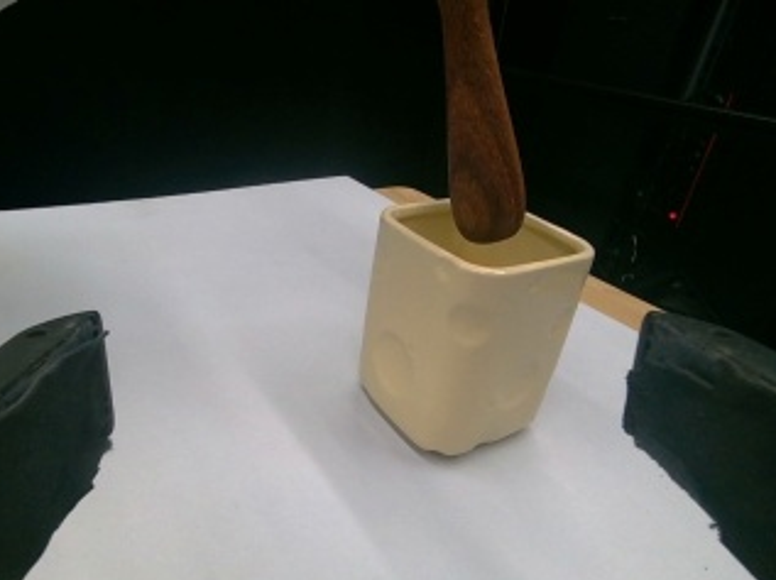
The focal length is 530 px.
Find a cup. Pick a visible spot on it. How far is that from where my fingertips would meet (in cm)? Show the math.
Where the fingertips would meet: at (364, 324), depth ≈ 11.2 cm
Cup: at (473, 302), depth ≈ 22.0 cm
Ahead = object depth - fingertip depth = 22.0 - 11.2 = 10.8 cm
Right of the fingertips ≈ 5.4 cm
Down from the fingertips ≈ -0.3 cm
Distance = √(ahead² + right² + down²) = √(10.8² + 5.4² + (-0.3)²) = 12.1 cm
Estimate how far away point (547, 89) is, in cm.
120.5
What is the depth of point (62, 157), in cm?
71.1
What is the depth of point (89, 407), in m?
0.081
